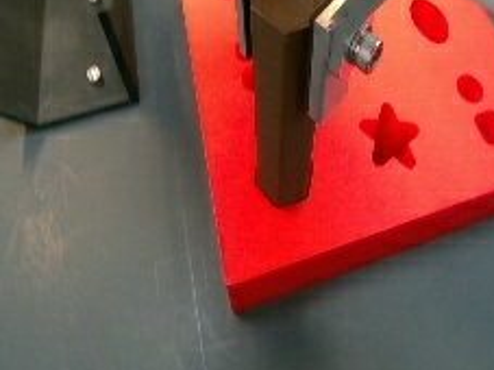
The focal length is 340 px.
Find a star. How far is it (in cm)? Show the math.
Location: (392, 138)
Edges: (363, 132), (416, 136)
Span in the image = sqrt((416 - 363)^2 + (136 - 132)^2) = 53 px
Real span: about 3.4 cm
Depth = focal length * real span / span in the image = 340 * 3.4 / 53 = 21.8 cm
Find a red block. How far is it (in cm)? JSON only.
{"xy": [449, 131], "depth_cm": 21.6}
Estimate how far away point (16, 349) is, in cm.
20.1
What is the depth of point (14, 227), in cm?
23.1
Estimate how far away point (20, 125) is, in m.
0.265
